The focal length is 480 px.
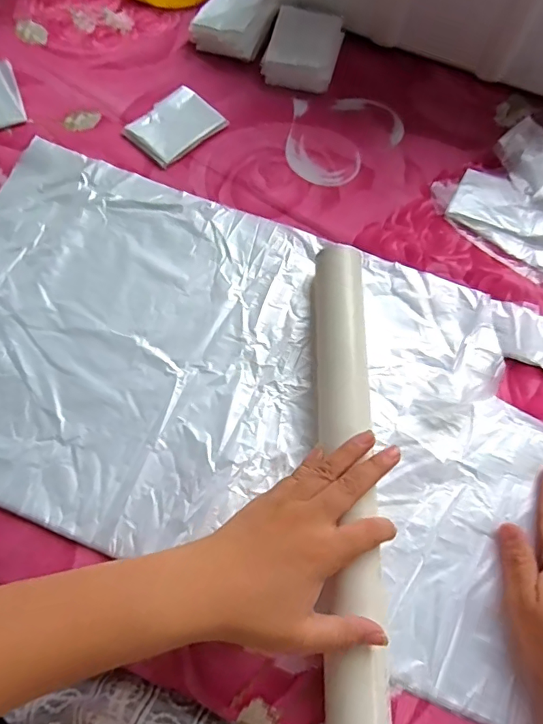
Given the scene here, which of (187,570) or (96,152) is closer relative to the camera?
(187,570)

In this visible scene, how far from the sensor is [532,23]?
44.9 centimetres

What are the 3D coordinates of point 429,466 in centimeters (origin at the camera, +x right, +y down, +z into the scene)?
(12.1, 8.0, 36.2)

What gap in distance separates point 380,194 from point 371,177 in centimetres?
2.2

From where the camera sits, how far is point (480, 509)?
353 mm

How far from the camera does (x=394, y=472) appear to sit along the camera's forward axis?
0.361 m

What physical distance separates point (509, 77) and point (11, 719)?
2.298 feet

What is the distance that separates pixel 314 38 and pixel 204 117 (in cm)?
14.7

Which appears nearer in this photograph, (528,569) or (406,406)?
(528,569)

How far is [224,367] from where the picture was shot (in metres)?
0.387

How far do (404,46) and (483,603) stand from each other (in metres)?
0.533

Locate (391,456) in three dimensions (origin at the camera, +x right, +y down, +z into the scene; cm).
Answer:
(8.2, 6.4, 32.2)

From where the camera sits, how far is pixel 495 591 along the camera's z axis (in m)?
0.332

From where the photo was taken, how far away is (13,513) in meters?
0.345

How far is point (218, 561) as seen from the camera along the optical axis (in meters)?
0.271

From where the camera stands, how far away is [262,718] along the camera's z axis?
0.305 meters

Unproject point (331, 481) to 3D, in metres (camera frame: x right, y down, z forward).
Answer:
(0.039, 0.077, 0.309)

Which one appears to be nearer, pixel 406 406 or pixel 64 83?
pixel 406 406

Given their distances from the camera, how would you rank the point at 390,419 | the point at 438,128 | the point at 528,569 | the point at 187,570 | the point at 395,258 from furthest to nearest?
the point at 438,128
the point at 395,258
the point at 390,419
the point at 528,569
the point at 187,570

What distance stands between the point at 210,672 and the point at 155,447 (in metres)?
0.156

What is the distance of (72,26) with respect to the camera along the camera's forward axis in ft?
1.684

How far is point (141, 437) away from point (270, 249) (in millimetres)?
197

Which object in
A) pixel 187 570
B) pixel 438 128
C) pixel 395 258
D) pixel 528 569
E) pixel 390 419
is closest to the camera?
pixel 187 570
